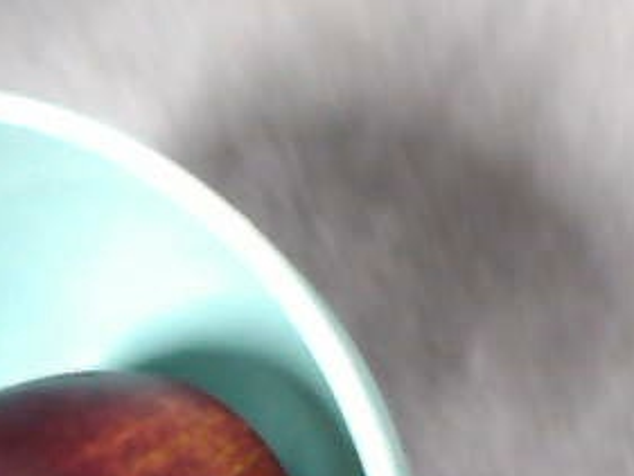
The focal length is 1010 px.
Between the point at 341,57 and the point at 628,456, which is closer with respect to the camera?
the point at 628,456

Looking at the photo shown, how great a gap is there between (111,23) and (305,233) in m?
0.06

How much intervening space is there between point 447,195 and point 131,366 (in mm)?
59

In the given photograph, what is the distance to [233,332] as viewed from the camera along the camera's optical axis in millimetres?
156

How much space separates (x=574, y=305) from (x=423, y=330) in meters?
0.03

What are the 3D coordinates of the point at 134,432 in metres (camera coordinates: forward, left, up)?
(0.124, 0.022, -0.024)

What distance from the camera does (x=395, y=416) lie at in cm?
16.9

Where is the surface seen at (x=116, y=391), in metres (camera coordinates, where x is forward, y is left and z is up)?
(0.130, 0.025, -0.019)

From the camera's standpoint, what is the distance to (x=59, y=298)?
160 mm

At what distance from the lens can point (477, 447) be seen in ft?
0.54

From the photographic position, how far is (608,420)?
0.16 metres

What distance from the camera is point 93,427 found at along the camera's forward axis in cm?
12.3

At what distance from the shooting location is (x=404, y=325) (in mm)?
170

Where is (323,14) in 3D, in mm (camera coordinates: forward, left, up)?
(182, -1, 39)

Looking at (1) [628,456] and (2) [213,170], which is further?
(2) [213,170]

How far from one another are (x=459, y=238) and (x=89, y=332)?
0.06 m

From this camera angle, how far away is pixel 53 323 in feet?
0.53

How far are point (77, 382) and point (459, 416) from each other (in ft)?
0.21

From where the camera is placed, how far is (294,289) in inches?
4.11
